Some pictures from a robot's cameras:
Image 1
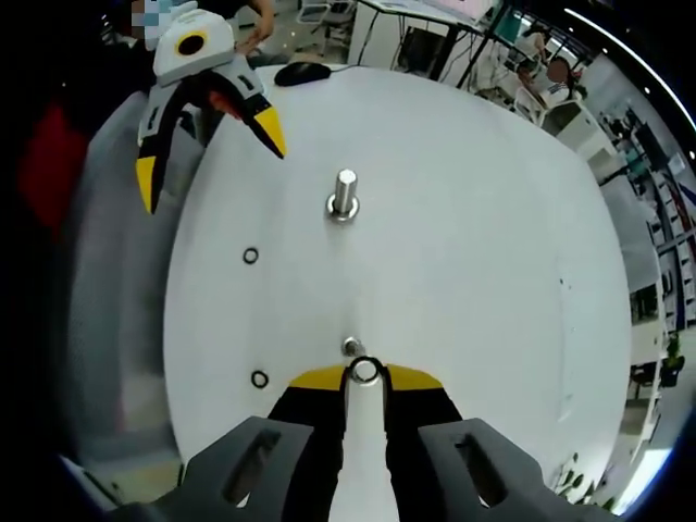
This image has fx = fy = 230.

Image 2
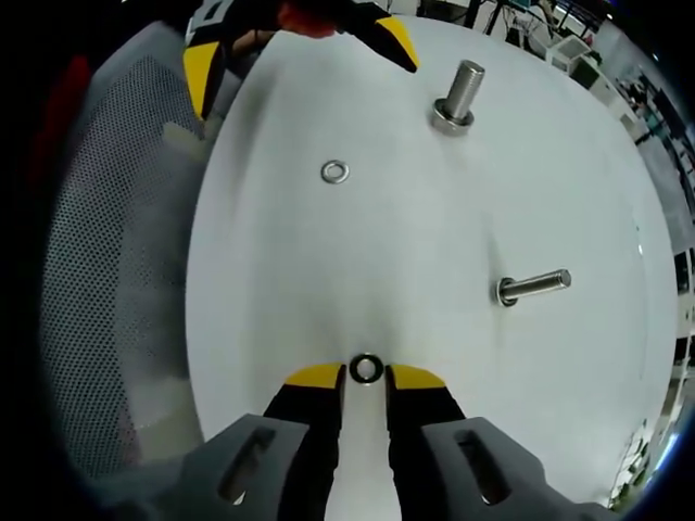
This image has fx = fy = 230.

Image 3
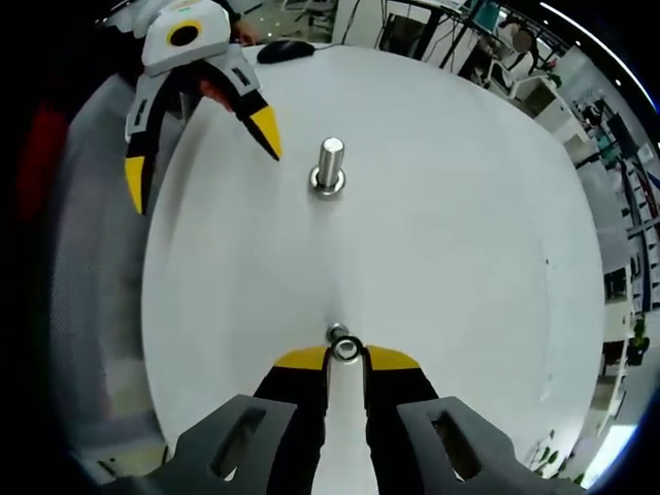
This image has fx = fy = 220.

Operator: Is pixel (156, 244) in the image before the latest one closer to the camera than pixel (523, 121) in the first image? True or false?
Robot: True.
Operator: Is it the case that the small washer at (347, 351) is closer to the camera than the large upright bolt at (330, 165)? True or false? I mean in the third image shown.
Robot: True.
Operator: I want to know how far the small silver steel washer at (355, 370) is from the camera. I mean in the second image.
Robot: Approximately 12.3 centimeters.
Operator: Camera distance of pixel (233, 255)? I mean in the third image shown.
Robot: Approximately 19.2 centimeters.
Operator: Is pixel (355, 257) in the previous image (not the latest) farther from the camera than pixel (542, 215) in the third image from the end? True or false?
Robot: False.
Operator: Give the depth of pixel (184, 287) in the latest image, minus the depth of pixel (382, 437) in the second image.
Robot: 6.4 centimeters.
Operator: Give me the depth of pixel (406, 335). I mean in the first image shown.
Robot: Approximately 22.9 centimeters.
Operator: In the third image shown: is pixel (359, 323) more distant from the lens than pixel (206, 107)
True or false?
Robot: False.
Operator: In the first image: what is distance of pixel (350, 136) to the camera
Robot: Approximately 29.4 centimeters.
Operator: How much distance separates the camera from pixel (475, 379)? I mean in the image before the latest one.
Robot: Approximately 12.0 centimeters.
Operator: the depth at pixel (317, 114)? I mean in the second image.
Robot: Approximately 16.3 centimeters.
